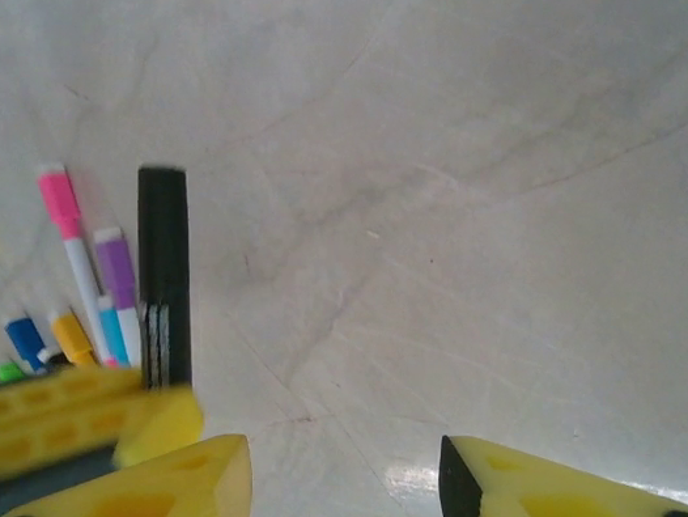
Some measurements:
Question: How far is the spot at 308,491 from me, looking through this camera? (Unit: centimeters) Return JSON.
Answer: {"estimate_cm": 22}

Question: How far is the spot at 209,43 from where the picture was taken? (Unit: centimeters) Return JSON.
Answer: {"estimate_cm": 21}

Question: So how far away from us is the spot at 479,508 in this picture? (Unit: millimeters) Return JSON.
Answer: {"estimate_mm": 68}

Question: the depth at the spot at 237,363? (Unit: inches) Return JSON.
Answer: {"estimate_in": 9}

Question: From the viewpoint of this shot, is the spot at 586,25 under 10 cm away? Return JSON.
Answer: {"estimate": false}

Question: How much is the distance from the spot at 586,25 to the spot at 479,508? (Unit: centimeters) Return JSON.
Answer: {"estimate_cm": 13}

